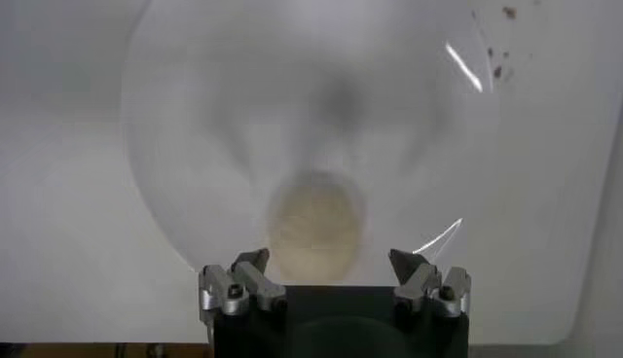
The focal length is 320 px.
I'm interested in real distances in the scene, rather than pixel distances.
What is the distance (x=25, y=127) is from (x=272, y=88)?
0.20 metres

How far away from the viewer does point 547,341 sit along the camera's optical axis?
1.206 feet

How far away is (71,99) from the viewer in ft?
0.83

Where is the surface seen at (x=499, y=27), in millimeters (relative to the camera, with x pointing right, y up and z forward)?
(176, 145, 301)

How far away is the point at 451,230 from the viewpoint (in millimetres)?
323

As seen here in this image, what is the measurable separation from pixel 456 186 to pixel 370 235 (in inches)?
3.90

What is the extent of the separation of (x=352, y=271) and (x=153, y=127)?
22.0cm

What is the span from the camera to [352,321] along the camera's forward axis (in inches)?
5.47

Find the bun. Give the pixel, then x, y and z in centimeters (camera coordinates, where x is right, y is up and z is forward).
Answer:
[313,224], at (-0.1, -4.1, 29.7)

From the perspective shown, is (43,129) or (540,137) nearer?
(43,129)

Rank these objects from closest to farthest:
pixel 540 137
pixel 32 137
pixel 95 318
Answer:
pixel 32 137, pixel 95 318, pixel 540 137

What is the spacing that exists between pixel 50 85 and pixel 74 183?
0.08m

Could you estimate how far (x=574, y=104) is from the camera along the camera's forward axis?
0.33 m

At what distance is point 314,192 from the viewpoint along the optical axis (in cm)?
29.3

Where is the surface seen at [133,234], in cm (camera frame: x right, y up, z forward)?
(-15.6, -4.7, 27.3)

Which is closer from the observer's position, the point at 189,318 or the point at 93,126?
the point at 93,126

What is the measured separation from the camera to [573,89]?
324 mm

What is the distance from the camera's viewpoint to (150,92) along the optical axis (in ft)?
0.81
